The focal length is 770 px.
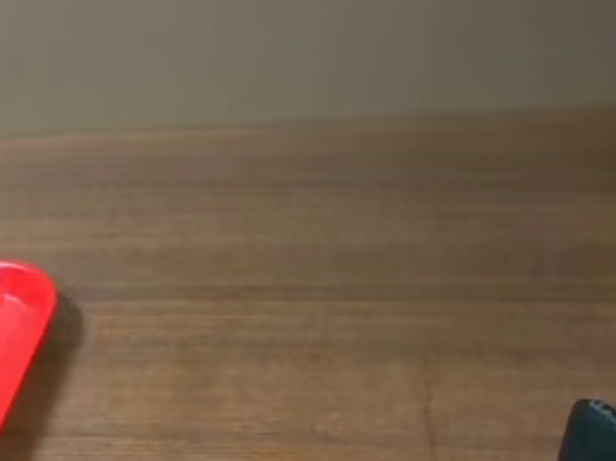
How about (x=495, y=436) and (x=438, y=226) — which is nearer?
(x=495, y=436)

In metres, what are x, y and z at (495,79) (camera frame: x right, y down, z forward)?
(0.141, -0.116, 0.606)

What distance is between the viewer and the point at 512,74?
0.606 m

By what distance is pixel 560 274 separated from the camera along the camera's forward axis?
44.1 cm

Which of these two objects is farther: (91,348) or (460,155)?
(460,155)

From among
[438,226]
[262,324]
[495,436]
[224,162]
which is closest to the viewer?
[495,436]

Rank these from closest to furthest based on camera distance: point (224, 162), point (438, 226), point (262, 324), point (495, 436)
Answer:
point (495, 436) → point (262, 324) → point (438, 226) → point (224, 162)

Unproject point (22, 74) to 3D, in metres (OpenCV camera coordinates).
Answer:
(-0.228, -0.124, 0.586)

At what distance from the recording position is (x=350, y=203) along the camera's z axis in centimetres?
50.9

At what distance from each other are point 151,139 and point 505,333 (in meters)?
0.320

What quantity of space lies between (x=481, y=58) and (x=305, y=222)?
8.31 inches

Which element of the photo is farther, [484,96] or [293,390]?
[484,96]

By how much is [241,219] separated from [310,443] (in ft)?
0.613

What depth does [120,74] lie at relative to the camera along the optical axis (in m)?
0.590

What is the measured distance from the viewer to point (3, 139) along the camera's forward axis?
607 millimetres

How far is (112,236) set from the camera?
478 mm

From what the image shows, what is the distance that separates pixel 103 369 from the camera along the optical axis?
374 mm

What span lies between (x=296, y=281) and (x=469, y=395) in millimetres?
114

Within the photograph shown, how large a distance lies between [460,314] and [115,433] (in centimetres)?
18.1

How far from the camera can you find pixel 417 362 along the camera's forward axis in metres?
0.381

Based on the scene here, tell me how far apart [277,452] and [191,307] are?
0.109 meters

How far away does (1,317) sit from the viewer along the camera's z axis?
1.319 feet

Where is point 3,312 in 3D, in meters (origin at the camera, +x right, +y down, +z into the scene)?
(-0.165, 0.045, 0.406)
